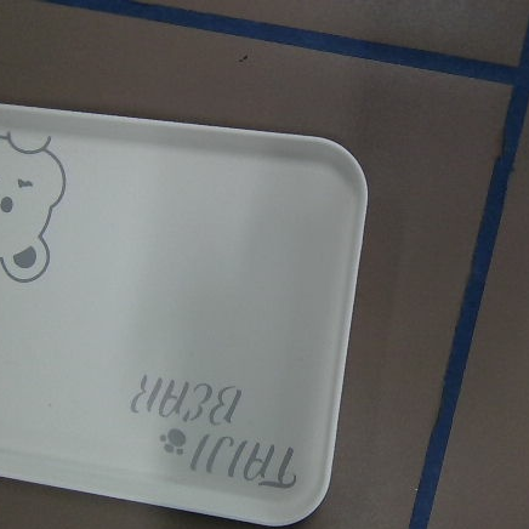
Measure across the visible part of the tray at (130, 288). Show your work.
Real size: about 22.4 cm
Edges: (99, 493), (139, 119)
Size in the image = sqrt((139 - 99)^2 + (493 - 119)^2) = 376 px
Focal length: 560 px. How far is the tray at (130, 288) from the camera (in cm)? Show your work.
Depth = focal length * real size / size in the image = 560 * 22.4 / 376 = 33.4 cm
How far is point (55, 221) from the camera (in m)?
0.34
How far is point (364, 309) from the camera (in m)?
0.32
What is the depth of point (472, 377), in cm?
31.9
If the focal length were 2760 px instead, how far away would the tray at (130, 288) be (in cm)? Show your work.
Depth = focal length * real size / size in the image = 2760 * 22.4 / 376 = 164.4 cm
